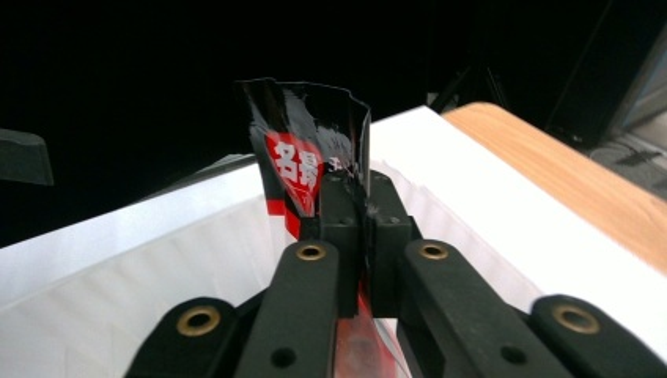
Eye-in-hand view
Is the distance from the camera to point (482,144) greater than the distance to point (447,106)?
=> Nope.
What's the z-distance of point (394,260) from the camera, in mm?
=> Roughly 80 millimetres.
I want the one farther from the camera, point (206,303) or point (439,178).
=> Point (439,178).
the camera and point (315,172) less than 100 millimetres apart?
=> Nope.
